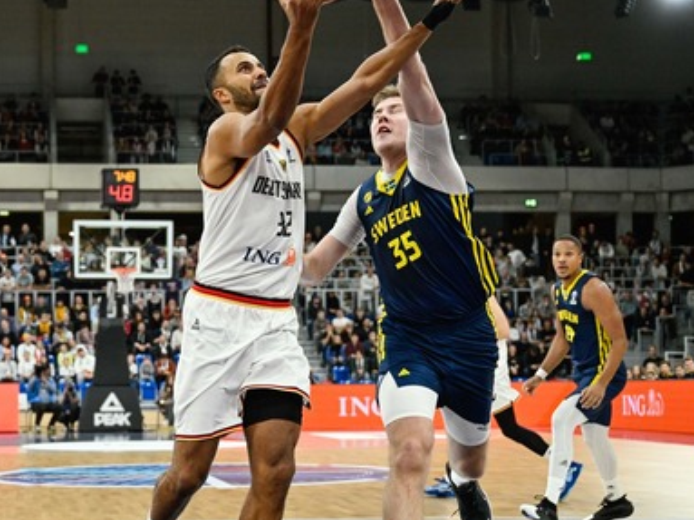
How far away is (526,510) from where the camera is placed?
8.39 metres

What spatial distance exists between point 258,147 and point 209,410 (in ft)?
3.42

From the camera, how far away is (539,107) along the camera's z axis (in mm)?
38478

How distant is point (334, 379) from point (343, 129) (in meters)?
12.1

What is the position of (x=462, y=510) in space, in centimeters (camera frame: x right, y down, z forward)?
(56, 121, 624)

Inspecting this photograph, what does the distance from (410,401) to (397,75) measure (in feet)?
4.47

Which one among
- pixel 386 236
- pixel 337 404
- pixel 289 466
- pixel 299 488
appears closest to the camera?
pixel 289 466

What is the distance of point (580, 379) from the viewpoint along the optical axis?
912 cm

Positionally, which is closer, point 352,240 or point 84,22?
point 352,240

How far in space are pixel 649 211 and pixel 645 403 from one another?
13.4m

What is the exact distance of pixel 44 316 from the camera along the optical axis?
2712 centimetres

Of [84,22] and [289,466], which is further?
[84,22]

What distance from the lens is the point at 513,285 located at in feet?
104

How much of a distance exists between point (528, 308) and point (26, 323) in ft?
37.1

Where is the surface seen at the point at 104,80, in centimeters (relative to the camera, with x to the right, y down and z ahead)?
(-685, -506, 3638)

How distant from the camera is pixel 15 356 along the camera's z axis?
81.6ft

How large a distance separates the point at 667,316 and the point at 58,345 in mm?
14533

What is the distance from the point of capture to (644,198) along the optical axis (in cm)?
3625

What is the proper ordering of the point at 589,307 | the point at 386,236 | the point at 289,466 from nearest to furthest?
the point at 289,466, the point at 386,236, the point at 589,307

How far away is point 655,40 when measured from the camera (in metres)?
39.5

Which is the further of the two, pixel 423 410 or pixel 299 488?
pixel 299 488

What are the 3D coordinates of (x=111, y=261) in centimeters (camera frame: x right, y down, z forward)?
(-386, 3, 2107)

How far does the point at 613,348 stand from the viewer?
28.6 feet
